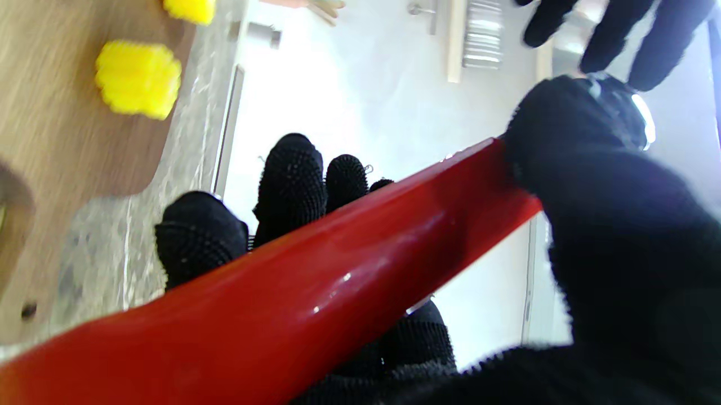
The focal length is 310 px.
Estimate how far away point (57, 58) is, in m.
0.159
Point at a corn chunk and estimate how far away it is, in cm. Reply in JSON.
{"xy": [138, 79], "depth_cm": 19.8}
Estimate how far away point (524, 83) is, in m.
0.726
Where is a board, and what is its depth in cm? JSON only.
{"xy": [50, 140], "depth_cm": 16.2}
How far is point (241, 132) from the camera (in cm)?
62.7
